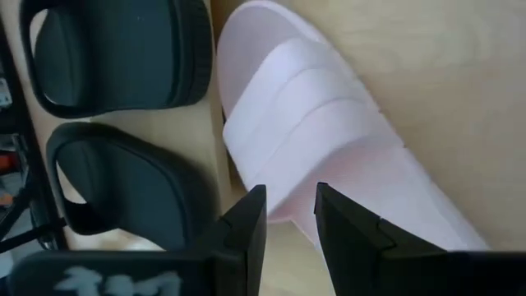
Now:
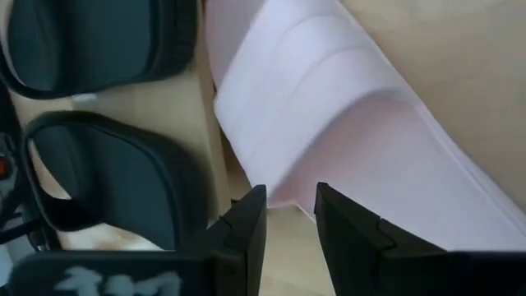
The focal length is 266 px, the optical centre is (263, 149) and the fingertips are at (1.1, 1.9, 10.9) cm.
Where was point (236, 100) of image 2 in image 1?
[242, 130]
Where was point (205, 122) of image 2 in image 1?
[213, 143]
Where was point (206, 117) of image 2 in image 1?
[215, 139]
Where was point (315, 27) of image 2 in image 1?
[312, 79]
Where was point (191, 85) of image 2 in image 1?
[203, 112]
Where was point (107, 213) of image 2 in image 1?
[120, 219]
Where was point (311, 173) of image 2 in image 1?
[308, 196]
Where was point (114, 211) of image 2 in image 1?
[127, 218]
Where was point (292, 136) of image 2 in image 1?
[291, 167]
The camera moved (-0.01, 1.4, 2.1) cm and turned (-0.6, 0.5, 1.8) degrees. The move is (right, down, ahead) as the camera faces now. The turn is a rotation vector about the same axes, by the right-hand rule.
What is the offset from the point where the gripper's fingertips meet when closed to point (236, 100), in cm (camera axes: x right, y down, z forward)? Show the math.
In image 1: (242, 130)
Lens distortion: small
With the camera's turn undone = (242, 130) rotated by (0.6, -0.5, -1.8) degrees = (239, 128)
Parallax in y = 128 - 100 = 28 px
Pixels from centre = 128 - 149 = -21 px
Depth = (focal length · move down - pixels from centre · move ahead) / parallax = (266 · 1.4 - (-21) · 2.1) / 28 = (372.4 - (-44.1)) / 28 = 416.5 / 28 = 14.9 cm
Right of the camera = (x - centre x) · depth / focal length = (236 - 263) · 14.9 / 266 = -1.5 cm
Down from the camera = (y - centre y) · depth / focal length = (100 - 149) · 14.9 / 266 = -2.7 cm
Offset = (right, down, depth) - fingertips = (-1.5, -2.7, 14.9) - (1.1, 1.9, 10.9) = (-2.6, -4.6, 4.0) cm
Would the fingertips close on that exact spot? no
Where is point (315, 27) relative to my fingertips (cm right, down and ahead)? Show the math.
In image 1: (312, 79)
Lens distortion: small
With the camera's turn undone = (312, 79) rotated by (0.6, -0.5, -1.8) degrees = (307, 75)
Parallax in y = 75 - 27 = 48 px
Pixels from centre = 75 - 149 = -74 px
Depth = (focal length · move down - pixels from centre · move ahead) / parallax = (266 · 1.4 - (-74) · 2.1) / 48 = (372.4 - (-155.4)) / 48 = 527.8 / 48 = 11.0 cm
Right of the camera = (x - centre x) · depth / focal length = (315 - 263) · 11.0 / 266 = 2.2 cm
Down from the camera = (y - centre y) · depth / focal length = (27 - 149) · 11.0 / 266 = -5.0 cm
Offset = (right, down, depth) - fingertips = (2.2, -5.0, 11.0) - (1.1, 1.9, 10.9) = (1.1, -6.9, 0.1) cm
Would the fingertips close on that exact spot? no
